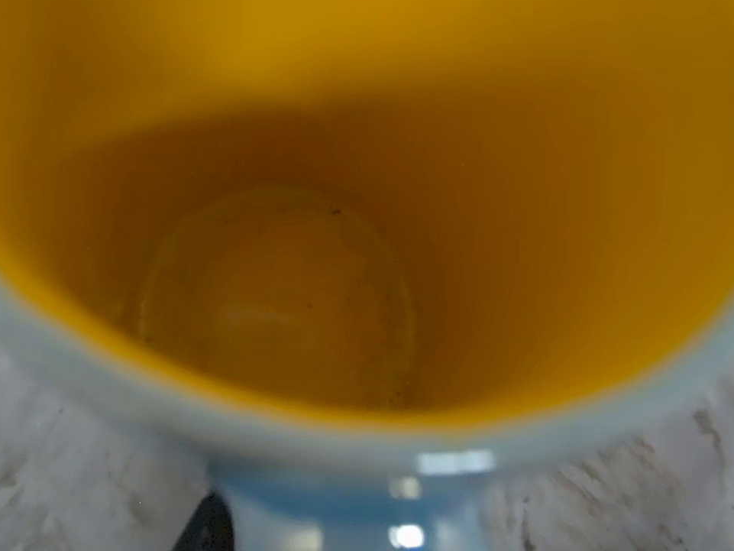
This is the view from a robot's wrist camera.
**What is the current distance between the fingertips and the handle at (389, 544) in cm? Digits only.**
2.2

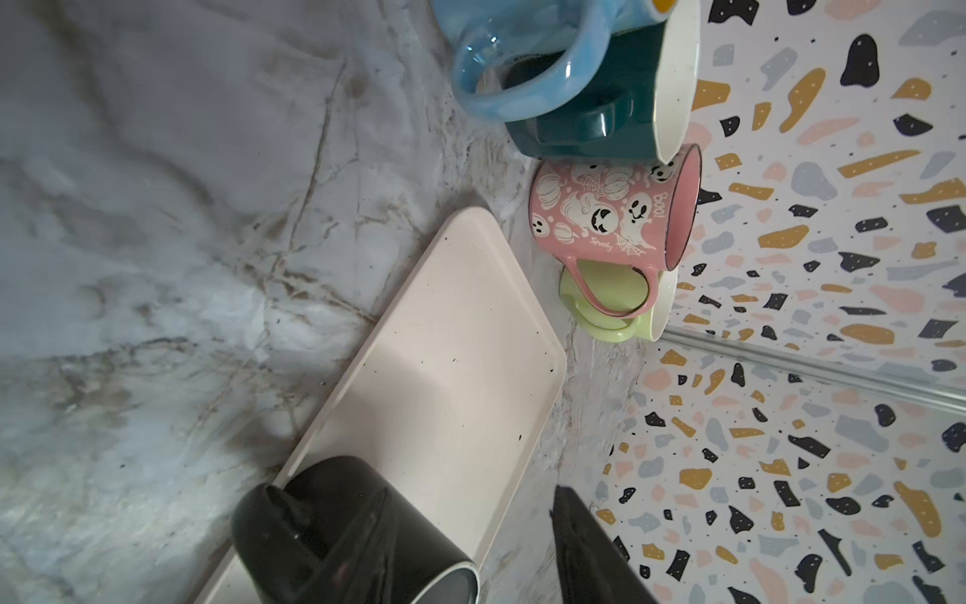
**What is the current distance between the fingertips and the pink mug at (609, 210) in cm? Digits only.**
23.0

